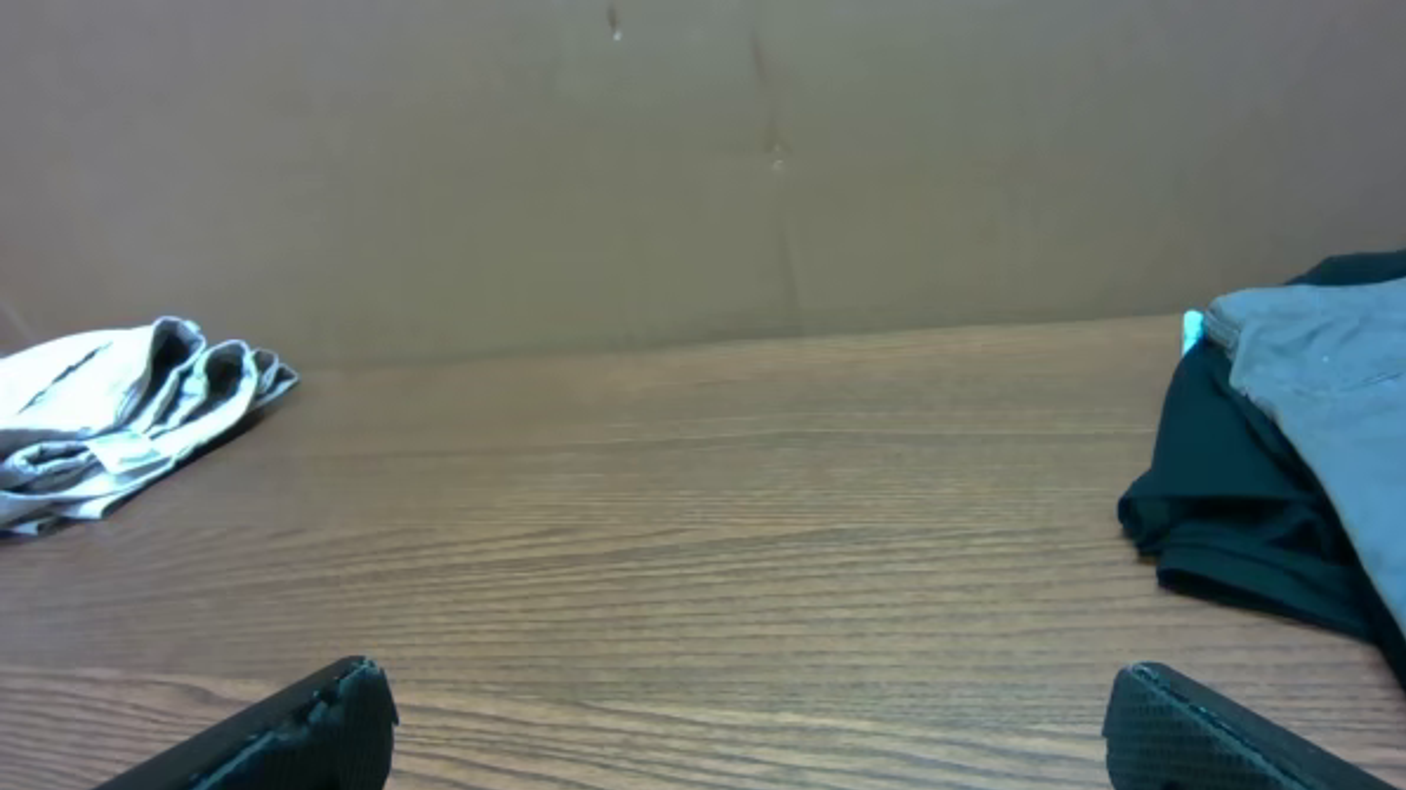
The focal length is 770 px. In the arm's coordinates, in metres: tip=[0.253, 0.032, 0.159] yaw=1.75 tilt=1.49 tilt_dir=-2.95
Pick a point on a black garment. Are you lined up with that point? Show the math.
Black garment: at (1230, 515)
Where the gripper would land if lowered vertically: below the image
Offset right in the image ~ 0.191 m
Offset up in the image ~ 0.208 m
Image right, in the arm's axes = (cos(yaw), sin(yaw)) = (cos(1.75), sin(1.75)) = (-0.178, 0.984)
Image up, in the arm's axes = (-sin(yaw), cos(yaw)) = (-0.984, -0.178)
Move = offset right * image right + offset up * image up = 0.191 * (-0.178, 0.984) + 0.208 * (-0.984, -0.178) = (-0.239, 0.151) m
Target = tip + move = (0.253, 0.032) + (-0.239, 0.151) = (0.014, 0.183) m
Length of the move = sqrt((-0.239)**2 + 0.151**2) = 0.283 m
Lined up (within 0.02 m)? 0.283 >= 0.02, so no
